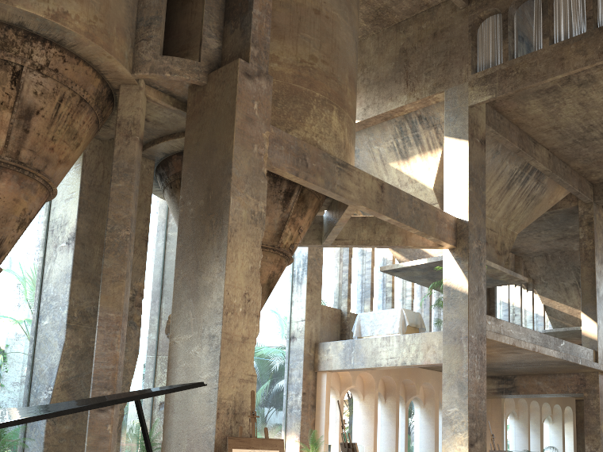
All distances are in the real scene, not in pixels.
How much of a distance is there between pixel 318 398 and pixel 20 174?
983cm

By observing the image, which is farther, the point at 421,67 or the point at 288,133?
the point at 421,67

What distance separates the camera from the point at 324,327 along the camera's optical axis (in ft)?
58.2

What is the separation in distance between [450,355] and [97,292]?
7.06 meters

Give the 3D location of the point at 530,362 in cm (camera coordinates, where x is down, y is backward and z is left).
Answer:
(354, -1773, -596)

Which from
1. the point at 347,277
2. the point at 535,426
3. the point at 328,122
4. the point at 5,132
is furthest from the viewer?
the point at 535,426

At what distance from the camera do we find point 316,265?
1781cm

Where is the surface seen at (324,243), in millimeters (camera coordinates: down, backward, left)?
(385, -14784, -477)

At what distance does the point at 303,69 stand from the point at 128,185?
4.03 metres

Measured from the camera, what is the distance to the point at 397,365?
15.3m

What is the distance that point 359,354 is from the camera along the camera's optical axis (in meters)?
16.2

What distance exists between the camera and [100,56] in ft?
31.2

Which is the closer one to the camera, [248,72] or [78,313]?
[248,72]

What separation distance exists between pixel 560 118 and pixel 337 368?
26.1 feet

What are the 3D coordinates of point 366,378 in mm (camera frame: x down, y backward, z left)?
(4073, -18298, -1754)

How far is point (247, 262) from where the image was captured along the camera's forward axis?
29.6 ft

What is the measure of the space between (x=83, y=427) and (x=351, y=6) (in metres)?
8.93

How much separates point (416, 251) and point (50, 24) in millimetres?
11658

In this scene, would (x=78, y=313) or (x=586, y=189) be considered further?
(x=586, y=189)

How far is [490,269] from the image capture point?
705 inches

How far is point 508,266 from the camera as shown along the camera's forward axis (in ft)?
82.8

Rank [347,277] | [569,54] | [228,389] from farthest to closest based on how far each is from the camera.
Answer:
[347,277] → [569,54] → [228,389]

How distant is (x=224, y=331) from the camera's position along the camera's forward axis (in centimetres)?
852
